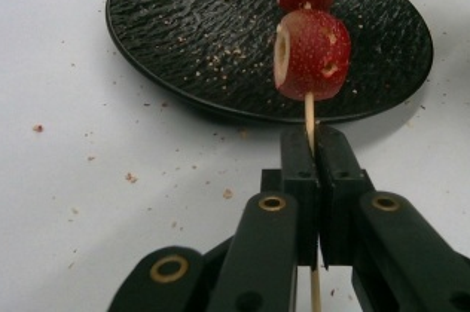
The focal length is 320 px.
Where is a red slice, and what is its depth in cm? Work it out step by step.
Position in the image: (313, 43)
Edge pixels: (312, 11), (312, 92)
Apparent size = 92 - 11 = 81 px
Real size ≈ 2.2 cm
Depth = focal length * real size / apparent size = 320 * 2.2 / 81 = 8.7 cm
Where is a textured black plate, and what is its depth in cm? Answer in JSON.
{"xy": [192, 23], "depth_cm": 20.7}
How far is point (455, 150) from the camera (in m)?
0.18
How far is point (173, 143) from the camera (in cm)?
16.0
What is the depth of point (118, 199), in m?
0.14
